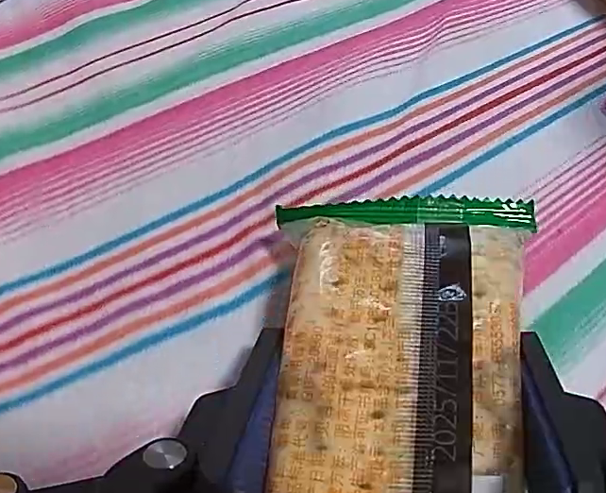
Which of point column 365, row 293 and point column 255, row 458 is at the front, depth-wise? point column 255, row 458
Which lies at the greater depth: point column 452, row 54 or point column 160, row 464? point column 452, row 54
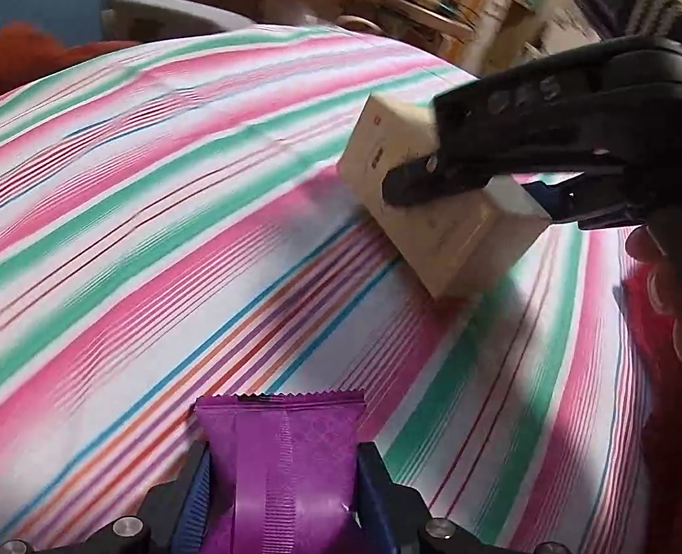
Which of point column 358, row 112 and point column 147, row 343 is at the front, depth-wise? point column 147, row 343
Which lies at the greater depth: point column 55, row 163 or point column 101, row 238? point column 55, row 163
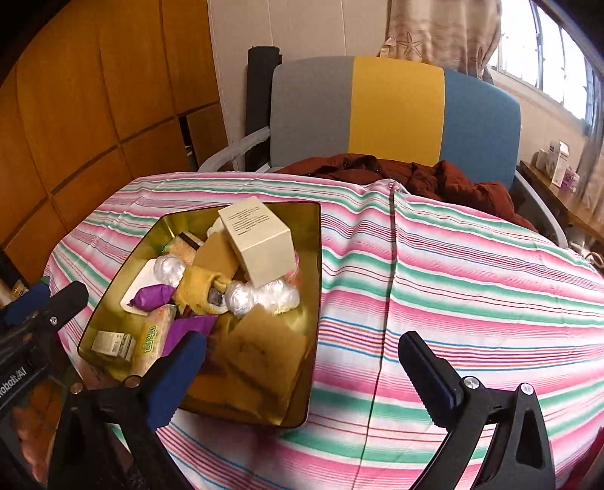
Which of point column 380, row 154 and point column 156, row 248 is at the front, depth-wise? point column 156, row 248
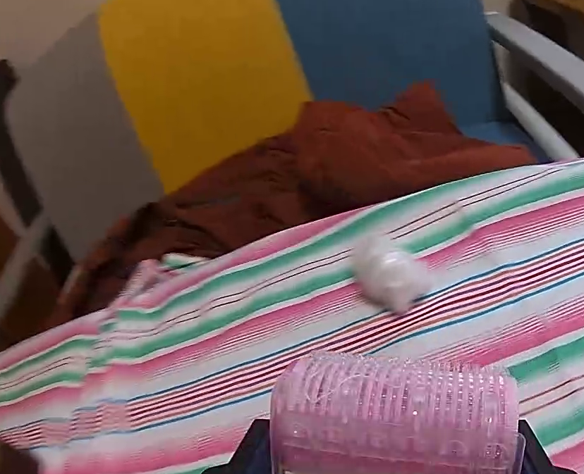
Which of point column 70, row 265 and point column 532, row 243 is at the front, depth-wise? point column 532, row 243
